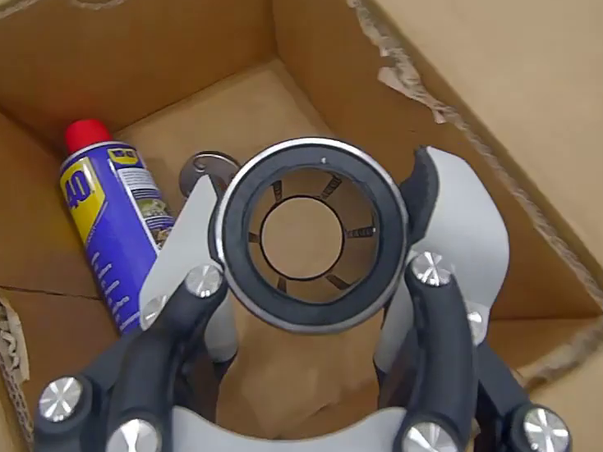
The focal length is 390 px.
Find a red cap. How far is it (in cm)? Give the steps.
Position in the image: (85, 132)
Edges: (66, 140), (105, 126)
Apparent span = sqrt((105 - 66)^2 + (140 - 126)^2) = 41 px
Real span ≈ 3.1 cm
Distance from the camera = focal length * real span / apparent span = 390 * 3.1 / 41 = 29.5 cm
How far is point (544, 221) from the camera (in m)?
0.171
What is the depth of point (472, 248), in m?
0.090
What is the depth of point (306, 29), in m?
0.291
